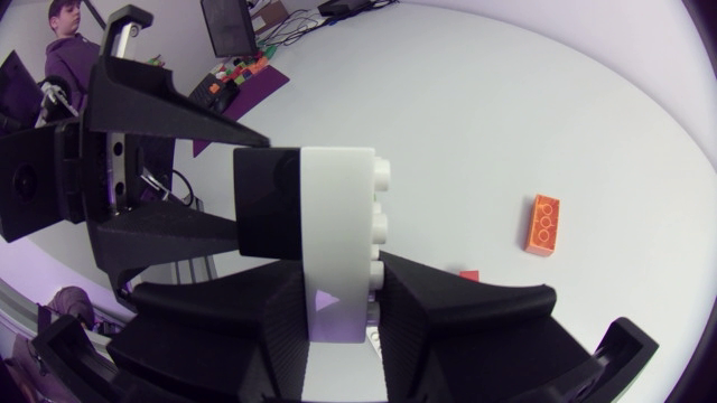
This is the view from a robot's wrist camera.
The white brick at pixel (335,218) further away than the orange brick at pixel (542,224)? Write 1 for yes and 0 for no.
0

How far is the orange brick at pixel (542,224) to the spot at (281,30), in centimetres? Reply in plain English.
A straight line from the orange brick at pixel (542,224) to the spot at (281,30) would be 128.5 centimetres long.

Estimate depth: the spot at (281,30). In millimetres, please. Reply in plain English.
The camera sees the spot at (281,30) at a depth of 1050 millimetres.

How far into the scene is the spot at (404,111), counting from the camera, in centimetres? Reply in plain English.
Seen from the camera, the spot at (404,111) lies at a depth of 40.5 centimetres.

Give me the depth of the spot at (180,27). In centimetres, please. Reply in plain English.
In camera coordinates, the spot at (180,27) has a depth of 143.4 centimetres.

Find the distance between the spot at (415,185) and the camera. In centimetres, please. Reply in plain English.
The depth of the spot at (415,185) is 32.2 centimetres.

